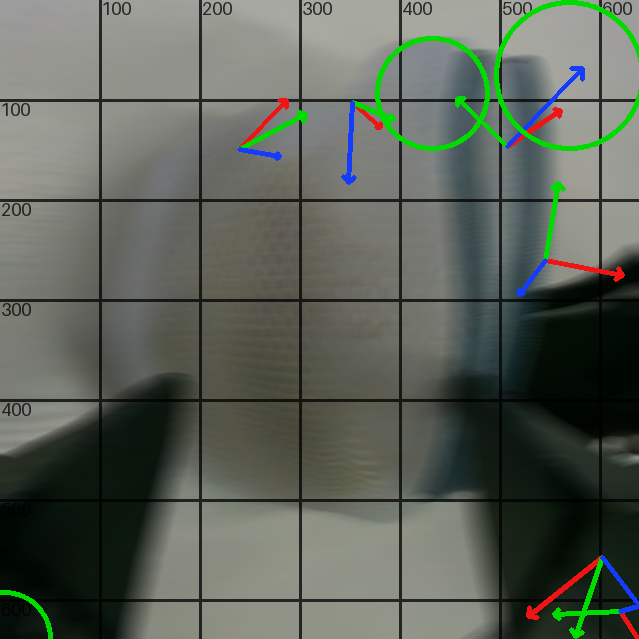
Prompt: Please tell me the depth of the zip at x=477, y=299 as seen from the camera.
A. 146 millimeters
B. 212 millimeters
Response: A

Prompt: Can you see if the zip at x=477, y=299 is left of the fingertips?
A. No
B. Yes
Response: A

